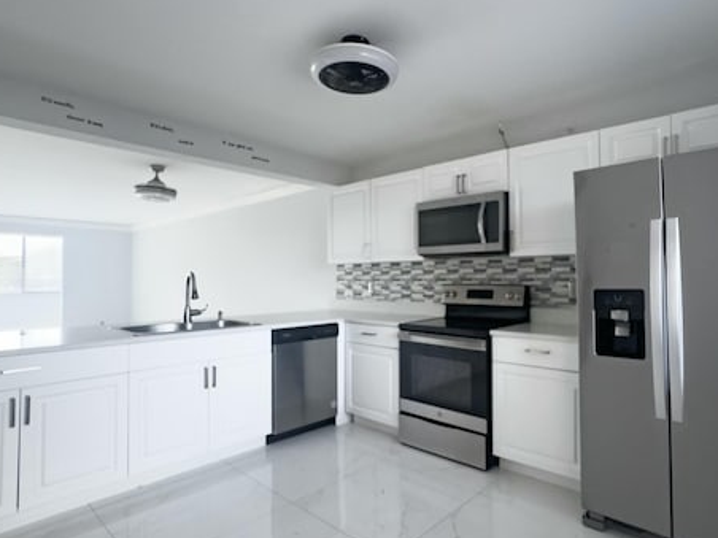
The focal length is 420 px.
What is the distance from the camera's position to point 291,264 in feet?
16.3

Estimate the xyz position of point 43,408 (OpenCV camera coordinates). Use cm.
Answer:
(-154, 70, 229)

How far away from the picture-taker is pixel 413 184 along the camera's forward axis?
3.34m

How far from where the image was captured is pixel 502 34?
6.24 ft

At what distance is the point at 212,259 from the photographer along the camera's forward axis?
21.6 feet

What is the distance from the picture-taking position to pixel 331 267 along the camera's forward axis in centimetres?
451

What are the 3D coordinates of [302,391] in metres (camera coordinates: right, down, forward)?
(-0.41, 0.95, 3.31)

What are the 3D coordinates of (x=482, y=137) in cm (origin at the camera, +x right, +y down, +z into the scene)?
(101, -106, 325)

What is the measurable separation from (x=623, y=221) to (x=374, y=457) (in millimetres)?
2149

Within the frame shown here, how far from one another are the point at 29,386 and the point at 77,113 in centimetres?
162

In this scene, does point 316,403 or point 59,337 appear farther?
point 316,403

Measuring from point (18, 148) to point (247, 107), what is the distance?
238cm

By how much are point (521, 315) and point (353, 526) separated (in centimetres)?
171

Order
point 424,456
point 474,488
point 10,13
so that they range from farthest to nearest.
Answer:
point 424,456 → point 474,488 → point 10,13

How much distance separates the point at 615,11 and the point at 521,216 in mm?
1244

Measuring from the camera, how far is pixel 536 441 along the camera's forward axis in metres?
2.29

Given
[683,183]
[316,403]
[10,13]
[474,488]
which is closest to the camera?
[683,183]

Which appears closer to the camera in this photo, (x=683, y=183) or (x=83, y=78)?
(x=683, y=183)

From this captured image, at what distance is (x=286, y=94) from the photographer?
8.88 feet

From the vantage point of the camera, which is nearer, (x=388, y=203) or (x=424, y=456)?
(x=424, y=456)

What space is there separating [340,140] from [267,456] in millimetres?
2511

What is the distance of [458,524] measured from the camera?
2.01 m

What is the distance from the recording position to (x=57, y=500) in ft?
7.69
